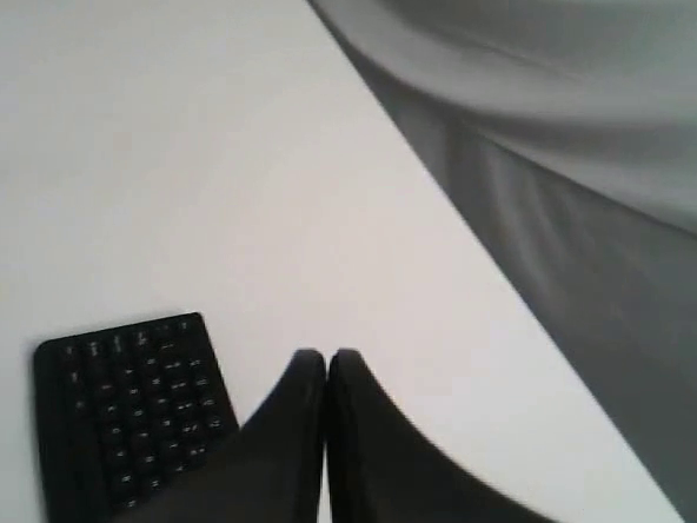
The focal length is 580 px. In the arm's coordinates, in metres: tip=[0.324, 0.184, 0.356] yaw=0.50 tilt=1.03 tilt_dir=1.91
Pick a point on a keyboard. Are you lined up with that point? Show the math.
Keyboard: pixel (133, 405)
Spot straight below the gripper: below the image
Gap right in the image ≈ -0.051 m
Gap up in the image ≈ 0.143 m
Image right, in the arm's axes = (cos(yaw), sin(yaw)) = (cos(0.50), sin(0.50)) = (0.878, 0.479)
Image up, in the arm's axes = (-sin(yaw), cos(yaw)) = (-0.479, 0.878)
Move = gap right * image right + gap up * image up = -0.051 * (0.878, 0.479) + 0.143 * (-0.479, 0.878) = (-0.113, 0.101) m
New position = tip + move = (0.324, 0.184) + (-0.113, 0.101) = (0.211, 0.285) m
Distance to move = sqrt((-0.113)^2 + 0.101^2) = 0.152 m
Lined up (within 0.02 m)? 0.152 >= 0.02, so no
